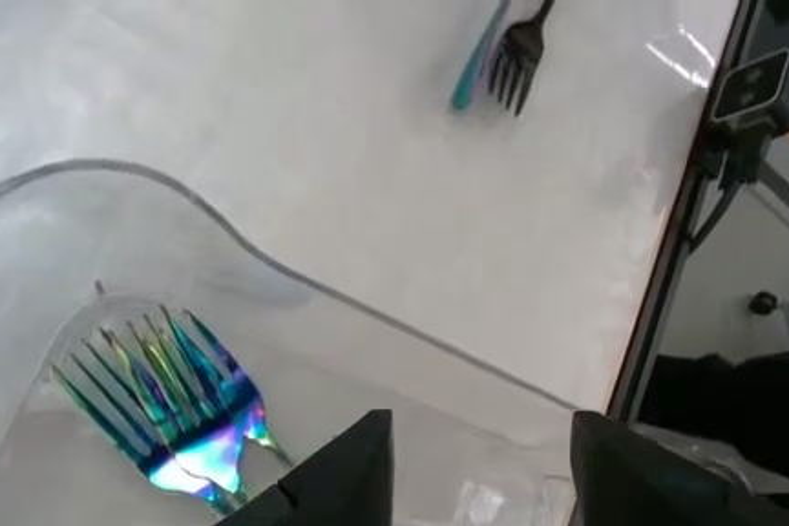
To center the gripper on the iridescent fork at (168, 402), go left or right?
In this image, the iridescent fork at (168, 402) sits on the gripper's left.
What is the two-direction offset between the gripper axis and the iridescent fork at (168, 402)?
In the end effector's frame, pointing the fingers straight at the iridescent fork at (168, 402) calls for a shift of 12.1 cm left and 5.8 cm down.
